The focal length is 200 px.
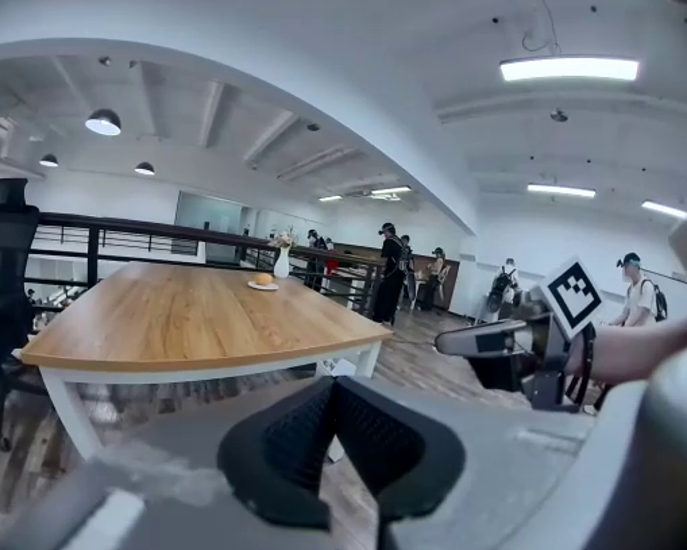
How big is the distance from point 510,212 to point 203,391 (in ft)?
19.981

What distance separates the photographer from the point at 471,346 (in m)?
0.188

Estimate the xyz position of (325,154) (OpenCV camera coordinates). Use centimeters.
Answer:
(-39.4, -297.7, 456.8)

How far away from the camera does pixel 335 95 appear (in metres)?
1.485

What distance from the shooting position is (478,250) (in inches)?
179.02

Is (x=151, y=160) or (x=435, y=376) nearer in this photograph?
(x=435, y=376)

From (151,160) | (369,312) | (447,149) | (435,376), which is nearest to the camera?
(435,376)

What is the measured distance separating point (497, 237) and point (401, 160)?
362.5cm

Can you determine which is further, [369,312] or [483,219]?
[483,219]

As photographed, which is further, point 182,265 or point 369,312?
point 369,312

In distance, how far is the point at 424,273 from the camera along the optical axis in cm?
501.1

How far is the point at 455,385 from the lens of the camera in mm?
1728

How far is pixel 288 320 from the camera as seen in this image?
0.640m

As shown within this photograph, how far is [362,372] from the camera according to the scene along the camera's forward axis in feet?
2.463

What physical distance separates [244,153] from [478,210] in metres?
6.735

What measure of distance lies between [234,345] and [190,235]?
1066mm

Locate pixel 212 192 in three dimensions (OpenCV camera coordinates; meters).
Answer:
(-3.992, -2.547, 5.249)

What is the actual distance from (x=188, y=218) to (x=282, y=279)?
6.255 meters

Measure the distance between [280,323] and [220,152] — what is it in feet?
22.695

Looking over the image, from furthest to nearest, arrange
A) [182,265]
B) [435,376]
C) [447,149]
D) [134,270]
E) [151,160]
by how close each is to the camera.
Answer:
[151,160] → [447,149] → [435,376] → [182,265] → [134,270]

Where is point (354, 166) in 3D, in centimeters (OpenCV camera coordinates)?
(32.2, -286.5, 501.9)

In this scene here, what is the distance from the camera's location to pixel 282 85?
3.802 ft

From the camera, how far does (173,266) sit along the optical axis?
93.1 centimetres
